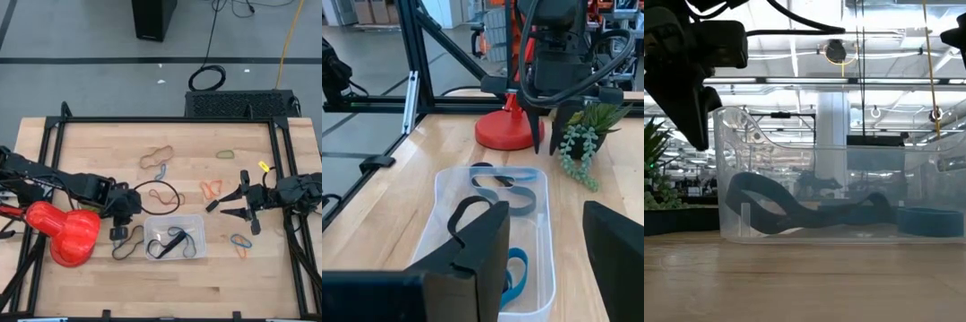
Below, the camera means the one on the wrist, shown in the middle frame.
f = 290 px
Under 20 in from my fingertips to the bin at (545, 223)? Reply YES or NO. YES
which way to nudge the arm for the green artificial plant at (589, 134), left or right My answer: right.
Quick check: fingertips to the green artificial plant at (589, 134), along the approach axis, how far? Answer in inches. Approximately 14.6 in.
